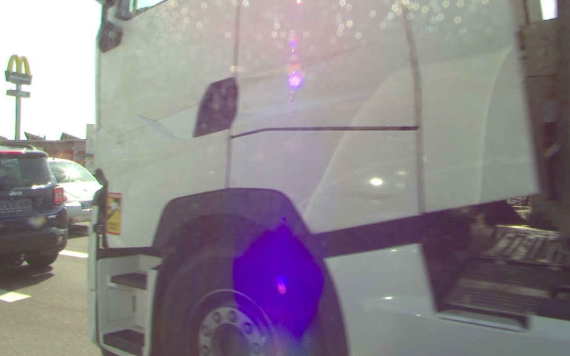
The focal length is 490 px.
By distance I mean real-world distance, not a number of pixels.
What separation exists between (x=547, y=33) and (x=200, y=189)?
1947 millimetres

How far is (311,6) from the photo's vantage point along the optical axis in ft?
7.33

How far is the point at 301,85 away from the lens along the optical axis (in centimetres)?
231

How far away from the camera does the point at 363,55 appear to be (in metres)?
2.14

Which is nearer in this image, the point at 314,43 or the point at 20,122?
the point at 314,43

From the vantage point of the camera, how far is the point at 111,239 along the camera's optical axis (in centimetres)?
913

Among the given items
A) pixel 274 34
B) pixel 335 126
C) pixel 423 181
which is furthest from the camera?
pixel 274 34

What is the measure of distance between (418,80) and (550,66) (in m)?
0.85

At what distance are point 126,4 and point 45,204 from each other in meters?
4.01

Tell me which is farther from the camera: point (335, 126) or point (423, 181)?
point (335, 126)

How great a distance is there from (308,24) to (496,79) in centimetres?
87

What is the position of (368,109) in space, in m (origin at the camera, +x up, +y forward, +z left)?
(0.28, 2.11, -0.36)

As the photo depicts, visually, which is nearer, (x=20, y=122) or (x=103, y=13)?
(x=103, y=13)

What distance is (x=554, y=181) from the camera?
1.84 meters

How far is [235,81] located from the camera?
7.77 ft

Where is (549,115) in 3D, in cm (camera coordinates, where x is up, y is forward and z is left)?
(24, 192, -103)

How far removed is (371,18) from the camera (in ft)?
6.87

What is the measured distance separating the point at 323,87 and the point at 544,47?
41.9 inches

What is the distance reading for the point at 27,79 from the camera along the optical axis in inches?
2195

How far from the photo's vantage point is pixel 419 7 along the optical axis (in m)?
1.99

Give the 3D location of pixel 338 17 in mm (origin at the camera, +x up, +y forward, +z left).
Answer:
(698, 2182, -242)

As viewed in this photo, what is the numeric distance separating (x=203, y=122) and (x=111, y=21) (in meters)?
0.88

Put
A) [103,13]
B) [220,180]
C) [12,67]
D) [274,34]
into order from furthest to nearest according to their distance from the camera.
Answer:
[12,67]
[103,13]
[220,180]
[274,34]
